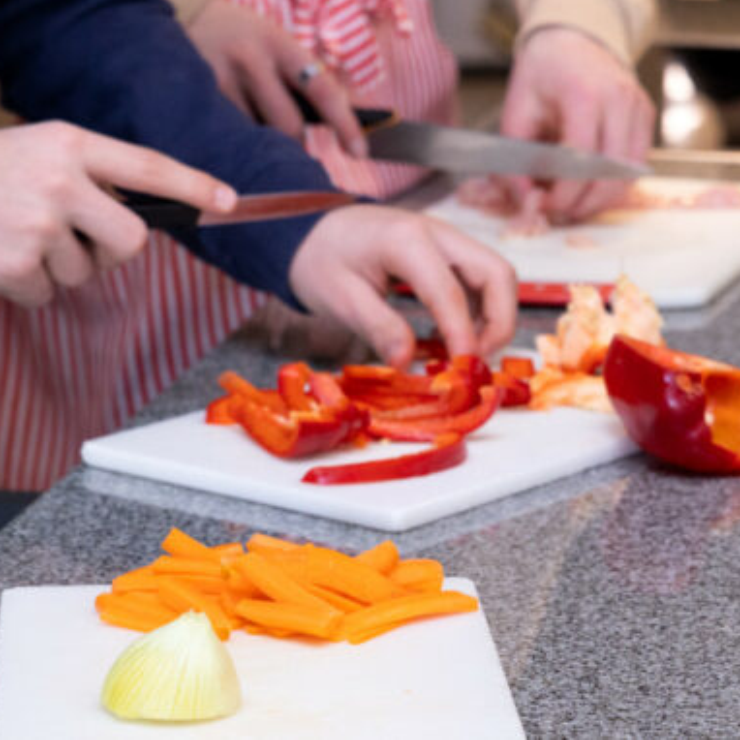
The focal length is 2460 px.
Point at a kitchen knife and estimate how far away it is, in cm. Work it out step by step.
Location: (475, 150)
Edge pixels: (305, 119), (646, 173)
Size in the image = √((646 - 305)² + (173 - 119)²) = 345 px
Actual size ≈ 23.3 cm
Depth = focal length · actual size / size in the image = 2460 · 23.3 / 345 = 166.1 cm
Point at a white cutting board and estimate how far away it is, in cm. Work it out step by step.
Location: (369, 504)
Edge pixels: (86, 462), (632, 450)
Size in the image = √((632 - 86)² + (462 - 450)²) = 546 px
Actual size ≈ 27.1 cm
Depth = focal length · actual size / size in the image = 2460 · 27.1 / 546 = 122.1 cm
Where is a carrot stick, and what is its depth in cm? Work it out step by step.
Location: (403, 613)
Edge pixels: (339, 626), (473, 597)
Size in the image = √((473 - 339)² + (626 - 597)²) = 137 px
Actual size ≈ 5.6 cm
Depth = focal length · actual size / size in the image = 2460 · 5.6 / 137 = 100.6 cm
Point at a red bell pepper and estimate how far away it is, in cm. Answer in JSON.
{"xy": [700, 407], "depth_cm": 118.9}
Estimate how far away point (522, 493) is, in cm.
121.1
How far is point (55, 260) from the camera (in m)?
1.240
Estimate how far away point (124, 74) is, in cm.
148.4
